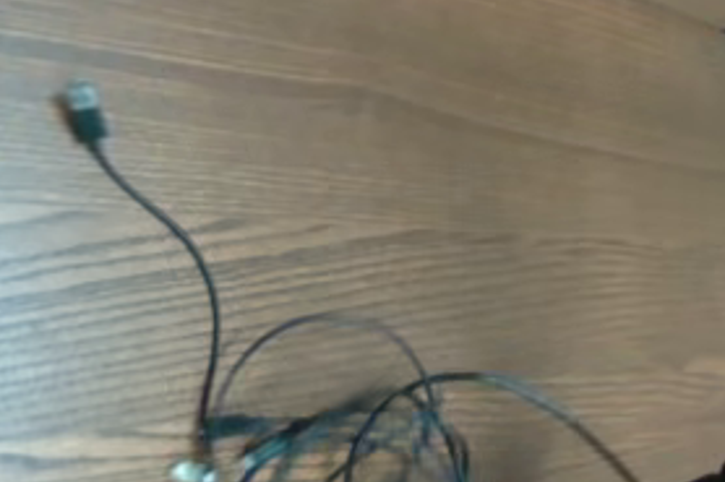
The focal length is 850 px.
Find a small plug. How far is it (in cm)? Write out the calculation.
Location: (82, 102)
Edges: (74, 81), (90, 144)
Size in pixels = sqrt((90 - 74)^2 + (144 - 81)^2) = 65 px
True size ≈ 3.6 cm
Depth = focal length * true size / size in pixels = 850 * 3.6 / 65 = 47.1 cm
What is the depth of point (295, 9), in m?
0.573
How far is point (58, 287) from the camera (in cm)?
44.5
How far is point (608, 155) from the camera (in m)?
0.798
